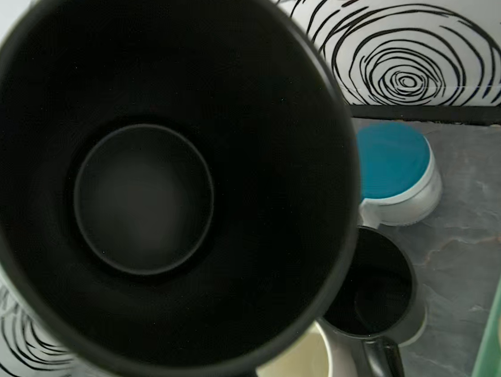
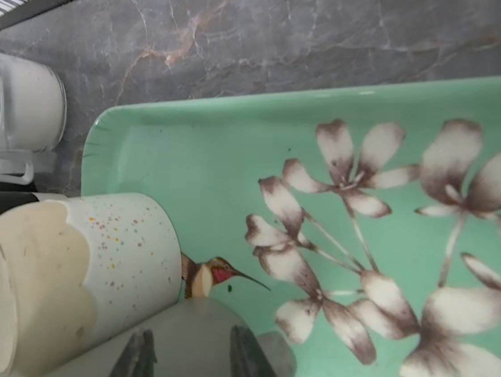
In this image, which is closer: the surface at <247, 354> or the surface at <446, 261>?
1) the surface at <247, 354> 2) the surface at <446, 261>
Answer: 1
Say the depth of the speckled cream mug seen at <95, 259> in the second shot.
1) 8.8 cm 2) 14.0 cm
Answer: 2
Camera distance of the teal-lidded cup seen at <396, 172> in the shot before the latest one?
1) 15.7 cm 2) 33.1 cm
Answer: 2
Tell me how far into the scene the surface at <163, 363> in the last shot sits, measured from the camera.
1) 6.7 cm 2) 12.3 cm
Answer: 2
